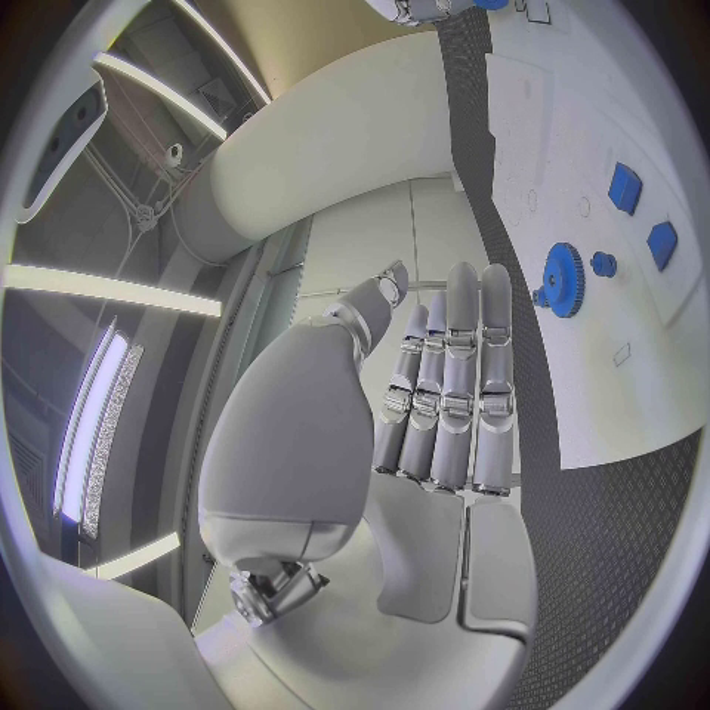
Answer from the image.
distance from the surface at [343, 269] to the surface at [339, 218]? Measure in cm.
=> 43
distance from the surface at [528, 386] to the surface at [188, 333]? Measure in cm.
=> 249
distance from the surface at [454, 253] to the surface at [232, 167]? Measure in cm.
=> 157
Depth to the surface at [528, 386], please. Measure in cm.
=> 26
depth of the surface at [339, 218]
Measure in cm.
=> 146
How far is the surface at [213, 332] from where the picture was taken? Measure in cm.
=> 162
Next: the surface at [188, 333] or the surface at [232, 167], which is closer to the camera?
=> surface at [232, 167]
